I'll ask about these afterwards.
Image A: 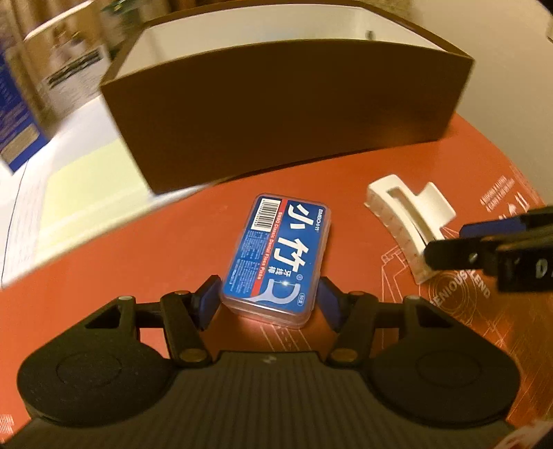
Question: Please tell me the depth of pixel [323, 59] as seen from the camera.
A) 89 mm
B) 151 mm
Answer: B

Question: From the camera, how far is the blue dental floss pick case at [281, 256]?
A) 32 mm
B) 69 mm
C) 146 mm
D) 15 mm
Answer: C

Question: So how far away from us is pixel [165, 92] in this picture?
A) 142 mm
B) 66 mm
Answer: A

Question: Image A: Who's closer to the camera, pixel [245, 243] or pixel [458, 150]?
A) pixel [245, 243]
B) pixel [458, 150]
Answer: A

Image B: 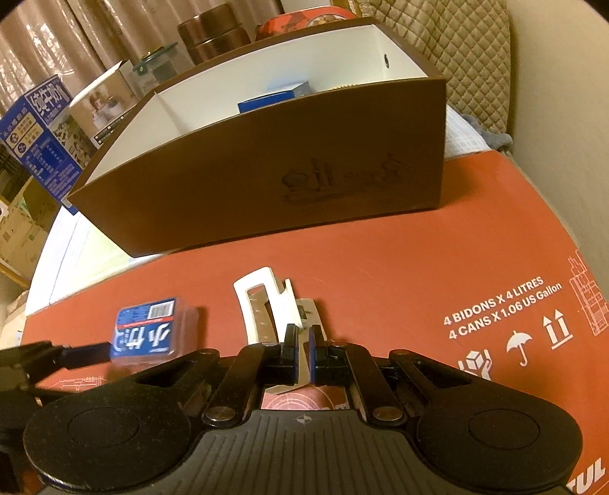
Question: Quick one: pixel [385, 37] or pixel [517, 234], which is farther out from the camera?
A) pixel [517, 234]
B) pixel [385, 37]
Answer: B

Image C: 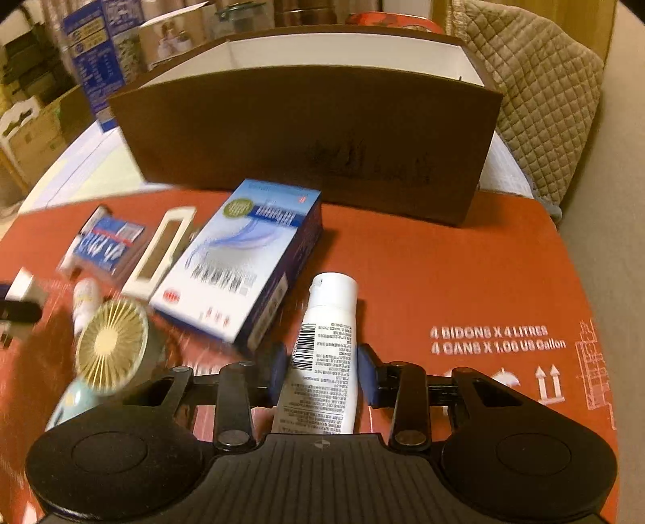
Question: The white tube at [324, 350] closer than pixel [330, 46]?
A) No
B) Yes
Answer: B

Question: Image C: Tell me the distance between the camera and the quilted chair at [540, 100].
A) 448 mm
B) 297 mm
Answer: A

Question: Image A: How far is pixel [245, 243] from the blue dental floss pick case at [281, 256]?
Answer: 22 mm

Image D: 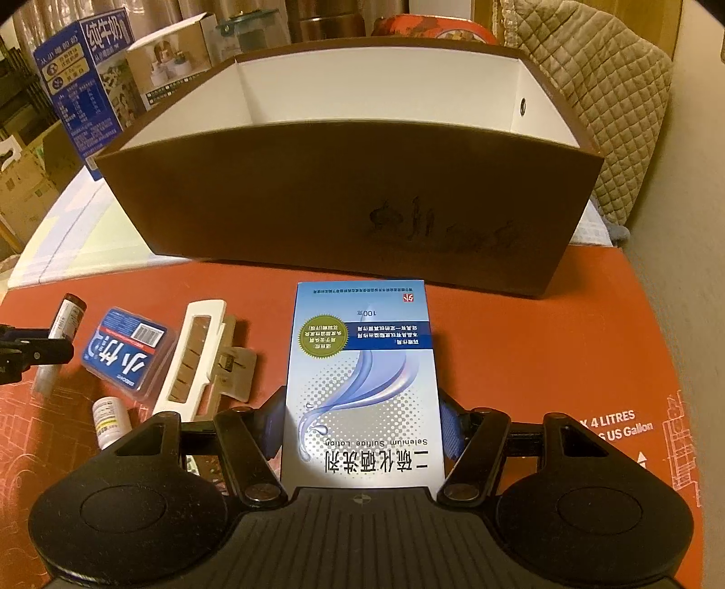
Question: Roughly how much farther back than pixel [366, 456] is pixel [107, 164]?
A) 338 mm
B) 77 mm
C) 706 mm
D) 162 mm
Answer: B

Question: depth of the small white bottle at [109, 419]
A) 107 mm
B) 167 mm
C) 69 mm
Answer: B

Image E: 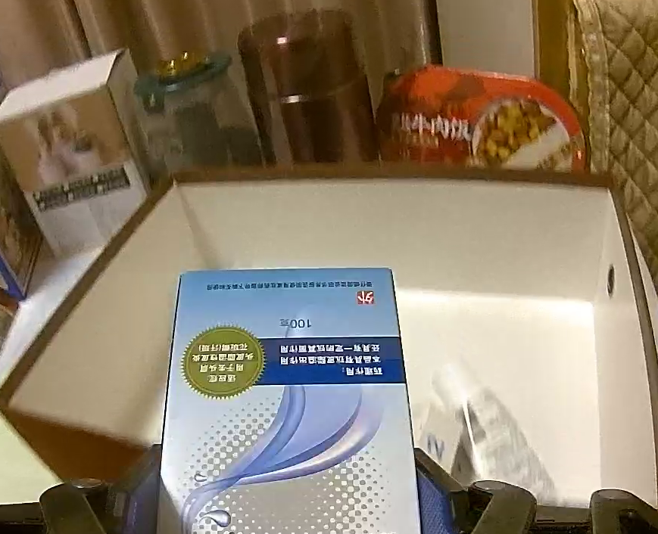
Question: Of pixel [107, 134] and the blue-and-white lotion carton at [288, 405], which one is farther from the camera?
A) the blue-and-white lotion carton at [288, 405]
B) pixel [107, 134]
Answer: B

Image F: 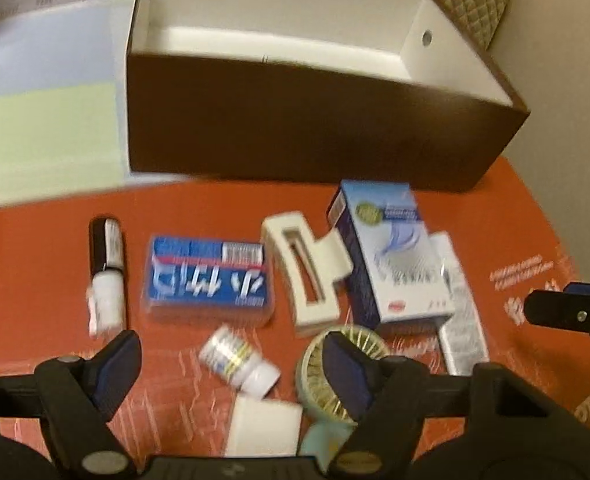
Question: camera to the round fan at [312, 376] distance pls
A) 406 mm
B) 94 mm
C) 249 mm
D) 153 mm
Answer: C

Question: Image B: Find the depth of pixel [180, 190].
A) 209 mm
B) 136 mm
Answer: A

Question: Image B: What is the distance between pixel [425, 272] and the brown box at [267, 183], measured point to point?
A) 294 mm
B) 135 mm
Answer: B

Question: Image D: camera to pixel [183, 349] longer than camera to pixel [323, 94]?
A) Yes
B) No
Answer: B

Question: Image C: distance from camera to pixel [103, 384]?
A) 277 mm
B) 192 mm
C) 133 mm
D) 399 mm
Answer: C

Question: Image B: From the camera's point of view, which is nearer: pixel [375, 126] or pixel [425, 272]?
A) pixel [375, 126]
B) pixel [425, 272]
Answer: A

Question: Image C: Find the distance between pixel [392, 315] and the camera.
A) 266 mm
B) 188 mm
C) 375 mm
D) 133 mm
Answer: B

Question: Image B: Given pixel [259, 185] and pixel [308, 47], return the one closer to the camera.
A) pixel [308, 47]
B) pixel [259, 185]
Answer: B

